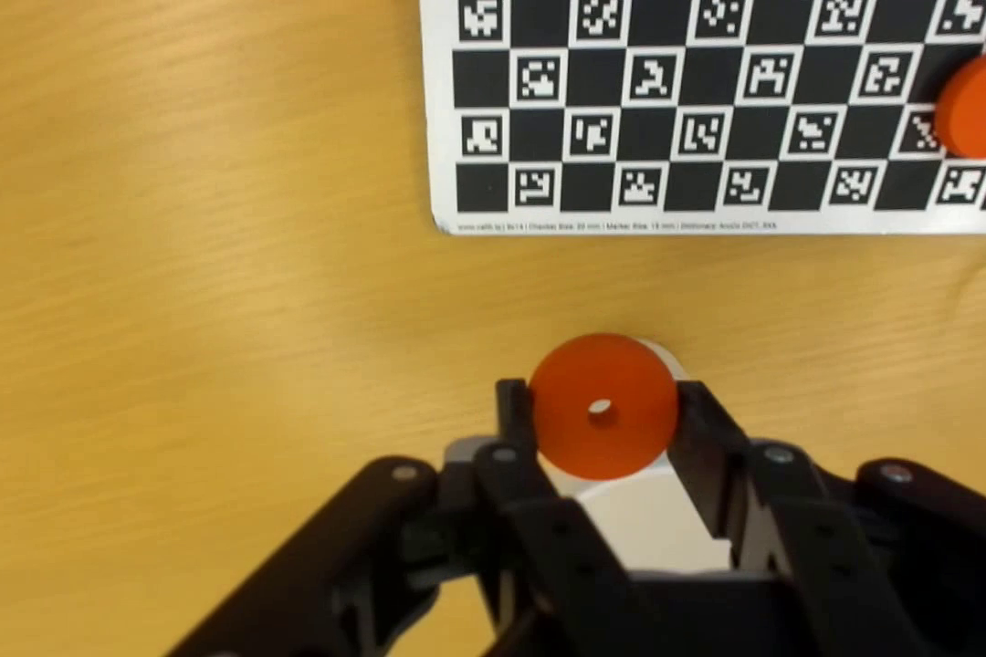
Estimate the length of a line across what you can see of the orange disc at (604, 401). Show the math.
Actual size ~ 3.6 cm
Edge pixels: (597, 334), (612, 478)
Apparent size = sqrt((612 - 597)**2 + (478 - 334)**2) = 145 px
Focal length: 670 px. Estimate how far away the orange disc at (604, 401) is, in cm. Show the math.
Distance = focal length * actual size / apparent size = 670 * 3.6 / 145 = 16.6 cm
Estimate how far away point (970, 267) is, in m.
0.274
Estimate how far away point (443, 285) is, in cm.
28.4
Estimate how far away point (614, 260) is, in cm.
27.7
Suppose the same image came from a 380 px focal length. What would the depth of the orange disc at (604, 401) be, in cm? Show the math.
Distance = focal length * actual size / apparent size = 380 * 3.6 / 145 = 9.4 cm
